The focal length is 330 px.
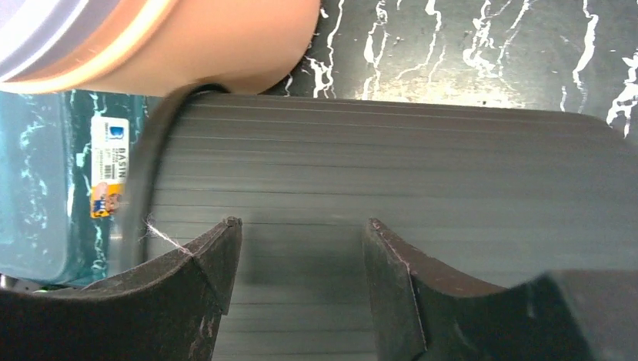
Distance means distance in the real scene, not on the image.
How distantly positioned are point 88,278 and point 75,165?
16.4cm

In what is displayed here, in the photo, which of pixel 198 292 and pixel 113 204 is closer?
pixel 198 292

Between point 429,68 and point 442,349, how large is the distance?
32.8 cm

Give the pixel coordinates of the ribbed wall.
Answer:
(390,158)

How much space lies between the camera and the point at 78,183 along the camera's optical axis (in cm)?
44.5

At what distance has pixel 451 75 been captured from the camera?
1.105ft

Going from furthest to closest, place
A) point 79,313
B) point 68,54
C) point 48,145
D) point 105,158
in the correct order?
point 48,145
point 105,158
point 68,54
point 79,313

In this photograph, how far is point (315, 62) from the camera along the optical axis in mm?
370

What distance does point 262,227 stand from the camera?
0.574ft

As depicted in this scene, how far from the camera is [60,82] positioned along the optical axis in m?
0.167

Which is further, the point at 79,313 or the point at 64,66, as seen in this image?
the point at 64,66

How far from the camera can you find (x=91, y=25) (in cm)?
13.5

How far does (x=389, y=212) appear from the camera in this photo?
182 mm

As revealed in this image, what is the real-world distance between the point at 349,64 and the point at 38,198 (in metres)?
0.510

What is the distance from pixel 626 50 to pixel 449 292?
369 mm

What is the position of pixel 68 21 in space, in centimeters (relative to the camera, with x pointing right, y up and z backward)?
(-9.5, 6.0, -12.5)

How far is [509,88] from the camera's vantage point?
32.5 cm

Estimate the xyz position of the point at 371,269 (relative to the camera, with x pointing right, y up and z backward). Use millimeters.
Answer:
(21, -35, -132)
